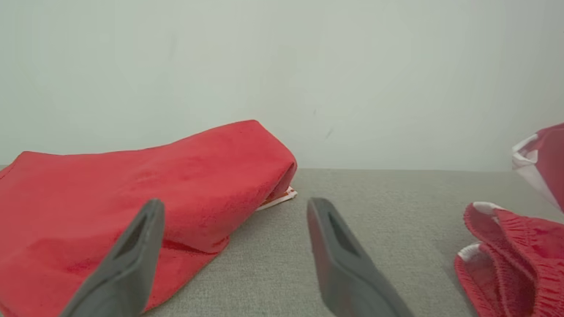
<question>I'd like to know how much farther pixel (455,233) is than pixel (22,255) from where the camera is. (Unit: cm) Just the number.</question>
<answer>16.0</answer>
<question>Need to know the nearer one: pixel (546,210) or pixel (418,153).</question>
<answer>pixel (546,210)</answer>
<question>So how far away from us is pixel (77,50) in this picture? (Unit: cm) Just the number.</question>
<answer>53.1</answer>
